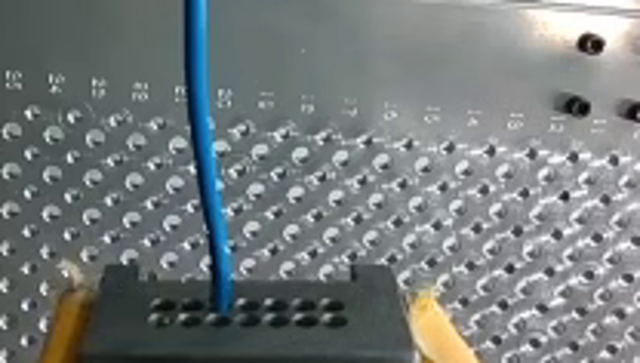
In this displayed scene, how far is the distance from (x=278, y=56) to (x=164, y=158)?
0.074m

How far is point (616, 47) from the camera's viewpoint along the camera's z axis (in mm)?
449

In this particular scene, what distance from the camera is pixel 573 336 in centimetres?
49.2

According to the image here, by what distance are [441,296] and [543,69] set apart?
0.404 ft

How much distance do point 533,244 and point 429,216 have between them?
55mm

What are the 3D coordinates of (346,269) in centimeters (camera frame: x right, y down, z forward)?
(1.3, 4.4, 47.0)

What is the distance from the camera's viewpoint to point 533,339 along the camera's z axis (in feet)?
1.613

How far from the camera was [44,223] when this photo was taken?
1.466 ft

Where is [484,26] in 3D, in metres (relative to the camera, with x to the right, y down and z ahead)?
(0.076, -0.072, 0.440)

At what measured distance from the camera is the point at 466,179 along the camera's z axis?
1.513 ft

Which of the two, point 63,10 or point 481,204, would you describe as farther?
point 481,204

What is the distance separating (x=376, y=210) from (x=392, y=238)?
17mm

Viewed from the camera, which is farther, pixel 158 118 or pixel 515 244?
pixel 515 244

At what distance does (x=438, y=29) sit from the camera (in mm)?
438

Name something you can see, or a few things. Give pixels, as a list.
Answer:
- cable (201, 32)

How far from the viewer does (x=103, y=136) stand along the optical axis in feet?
1.438

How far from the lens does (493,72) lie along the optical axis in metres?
0.447

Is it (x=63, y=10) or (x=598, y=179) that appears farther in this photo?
(x=598, y=179)
